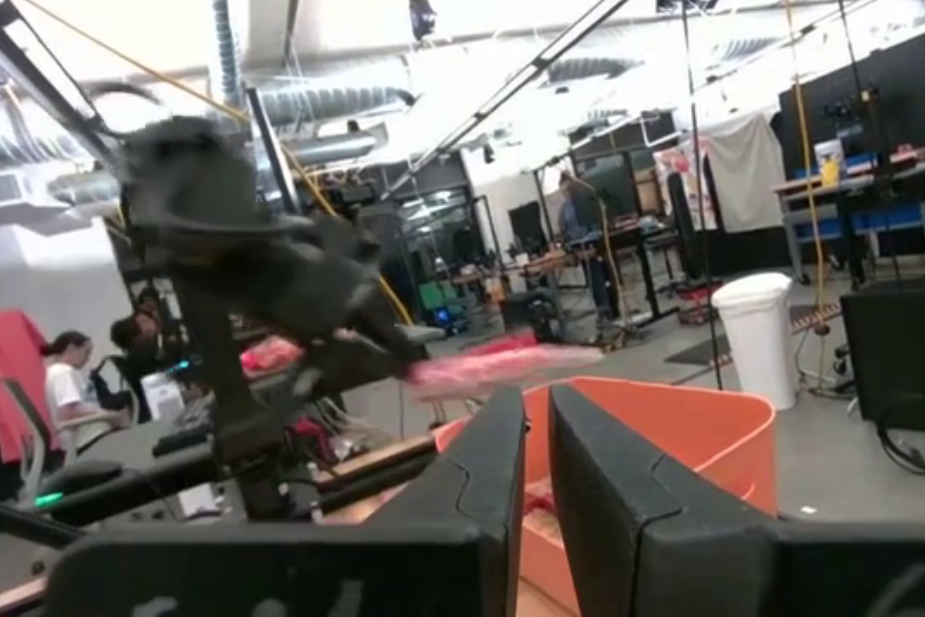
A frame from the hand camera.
Question: Project the fingertip-to-orange basket near <708, 426> vector onto the approach axis: how long is it?
Answer: About 11.5 inches

Question: Sideways and up-down adjustment to point the claw at the orange basket near <708, 426>?
Answer: Right 6.6 inches; down 7.5 inches

